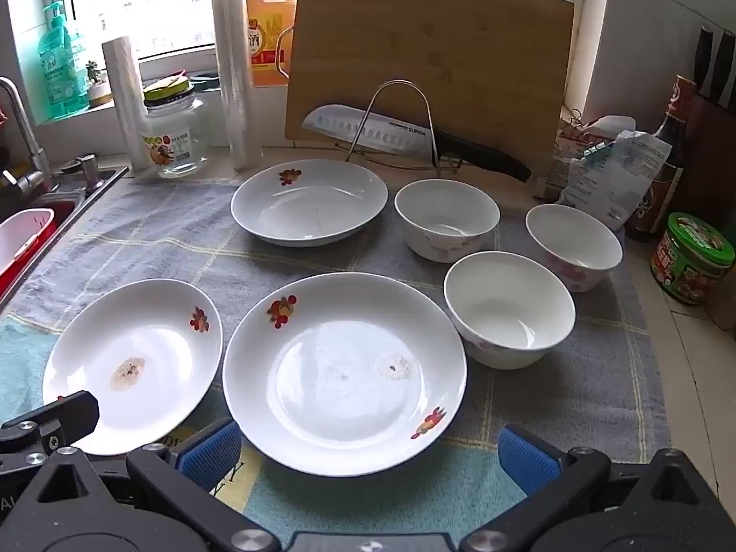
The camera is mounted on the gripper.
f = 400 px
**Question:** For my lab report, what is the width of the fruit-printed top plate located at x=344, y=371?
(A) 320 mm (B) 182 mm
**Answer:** B

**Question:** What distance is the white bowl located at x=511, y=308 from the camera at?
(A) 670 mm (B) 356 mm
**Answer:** B

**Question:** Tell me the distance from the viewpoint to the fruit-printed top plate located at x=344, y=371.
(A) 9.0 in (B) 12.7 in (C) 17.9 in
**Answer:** B

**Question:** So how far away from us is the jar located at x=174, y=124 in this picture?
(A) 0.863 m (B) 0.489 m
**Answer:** B

